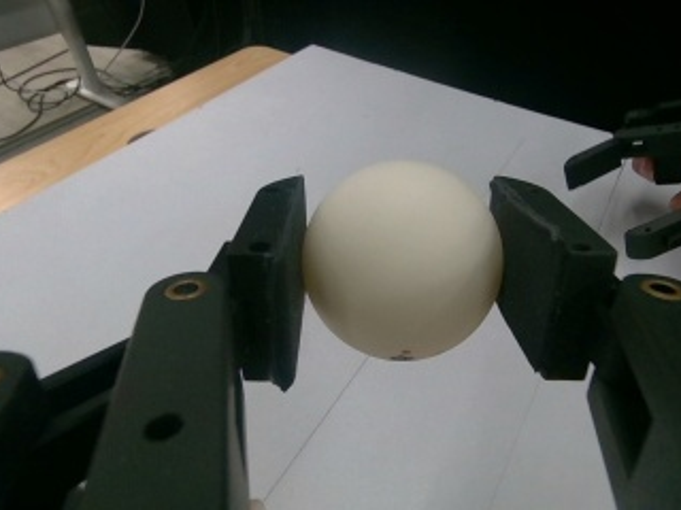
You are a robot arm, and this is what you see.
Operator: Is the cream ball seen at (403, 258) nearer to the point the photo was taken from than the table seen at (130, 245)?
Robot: Yes
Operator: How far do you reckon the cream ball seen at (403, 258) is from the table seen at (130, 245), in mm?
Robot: 294 mm
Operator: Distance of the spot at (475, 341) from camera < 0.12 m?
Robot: No
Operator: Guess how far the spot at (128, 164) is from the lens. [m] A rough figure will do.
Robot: 0.41 m
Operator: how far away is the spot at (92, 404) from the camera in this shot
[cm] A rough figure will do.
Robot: 7 cm
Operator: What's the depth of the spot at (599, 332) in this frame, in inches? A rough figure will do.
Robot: 3 in
